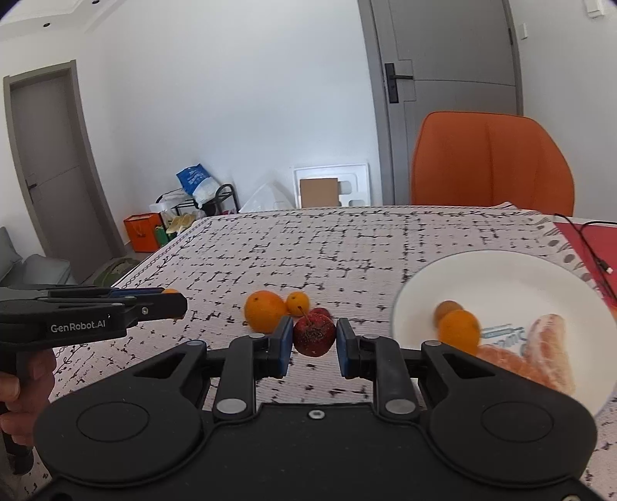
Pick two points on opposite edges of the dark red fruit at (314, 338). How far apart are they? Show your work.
Physical span ≈ 2.0 cm
Endpoints: (314, 313), (314, 357)
Span in the image = 357 - 313 = 44 px
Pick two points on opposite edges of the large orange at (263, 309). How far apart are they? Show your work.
Physical span ≈ 3.9 cm
Endpoints: (250, 326), (276, 294)
Span in the image = √((276 - 250)² + (326 - 294)²) = 41 px
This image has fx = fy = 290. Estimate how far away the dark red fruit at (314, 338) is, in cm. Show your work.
Distance from the camera = focal length · physical span / span in the image = 290 · 2.0 / 44 = 13.2 cm
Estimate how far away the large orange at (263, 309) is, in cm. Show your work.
Distance from the camera = focal length · physical span / span in the image = 290 · 3.9 / 41 = 27.6 cm
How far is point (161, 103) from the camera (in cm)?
172.4
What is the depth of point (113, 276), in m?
2.035
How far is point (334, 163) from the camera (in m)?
1.684
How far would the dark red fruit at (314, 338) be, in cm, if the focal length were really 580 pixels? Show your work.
Distance from the camera = focal length · physical span / span in the image = 580 · 2.0 / 44 = 26.4 cm
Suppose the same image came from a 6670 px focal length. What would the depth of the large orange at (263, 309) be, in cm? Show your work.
Distance from the camera = focal length · physical span / span in the image = 6670 · 3.9 / 41 = 634.5 cm
